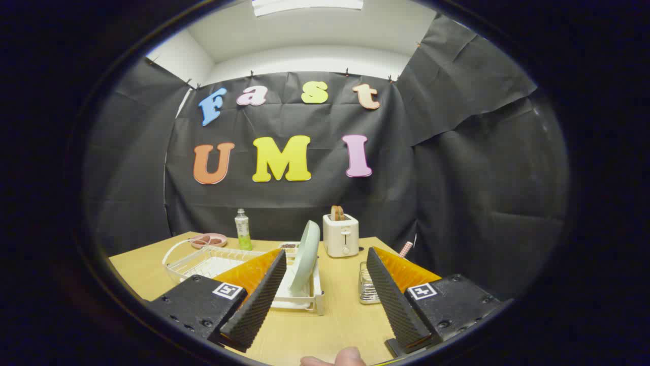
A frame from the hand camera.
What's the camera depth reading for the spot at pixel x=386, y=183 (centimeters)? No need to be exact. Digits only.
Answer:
101
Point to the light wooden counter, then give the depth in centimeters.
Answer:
x=345, y=300, 29 cm
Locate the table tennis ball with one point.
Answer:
table tennis ball not visible
